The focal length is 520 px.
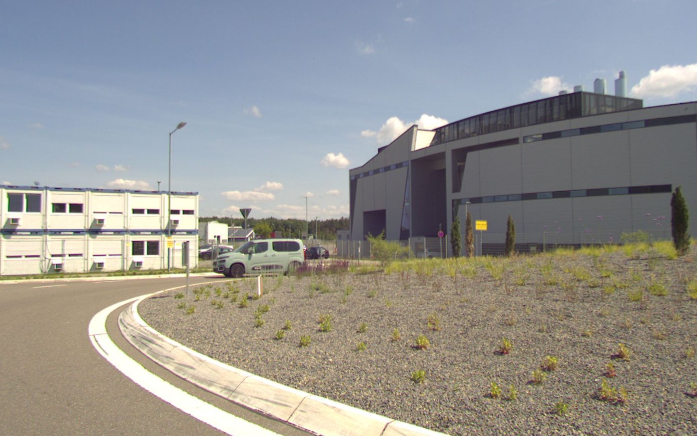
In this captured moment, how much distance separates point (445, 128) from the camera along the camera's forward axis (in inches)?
2906

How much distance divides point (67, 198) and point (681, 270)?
34.3 m

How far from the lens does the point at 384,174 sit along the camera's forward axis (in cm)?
7978

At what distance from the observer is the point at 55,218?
32737 millimetres

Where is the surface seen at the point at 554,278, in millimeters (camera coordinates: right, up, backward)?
(3030, -865, -7812)

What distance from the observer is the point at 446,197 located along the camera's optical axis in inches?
2973

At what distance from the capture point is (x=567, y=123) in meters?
54.2

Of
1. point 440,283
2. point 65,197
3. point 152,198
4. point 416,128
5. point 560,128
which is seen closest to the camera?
point 440,283

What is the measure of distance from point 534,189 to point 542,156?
139 inches

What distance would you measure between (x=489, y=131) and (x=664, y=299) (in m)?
62.7

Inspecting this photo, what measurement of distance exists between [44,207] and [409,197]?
4973 cm

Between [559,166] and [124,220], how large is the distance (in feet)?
139

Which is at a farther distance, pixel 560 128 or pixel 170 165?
pixel 560 128

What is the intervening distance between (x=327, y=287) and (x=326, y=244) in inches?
2190

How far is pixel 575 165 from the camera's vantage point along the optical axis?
176 feet

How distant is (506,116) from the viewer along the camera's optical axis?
64427 mm

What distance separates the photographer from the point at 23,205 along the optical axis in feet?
121

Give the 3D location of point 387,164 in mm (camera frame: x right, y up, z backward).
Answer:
(5835, 7811, -79087)

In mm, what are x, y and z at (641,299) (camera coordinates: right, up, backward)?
(3491, -941, -6400)

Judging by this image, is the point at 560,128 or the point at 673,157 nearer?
the point at 673,157

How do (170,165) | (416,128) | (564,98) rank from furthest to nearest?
1. (416,128)
2. (564,98)
3. (170,165)

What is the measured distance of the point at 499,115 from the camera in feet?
213

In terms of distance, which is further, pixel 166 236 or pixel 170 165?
pixel 166 236
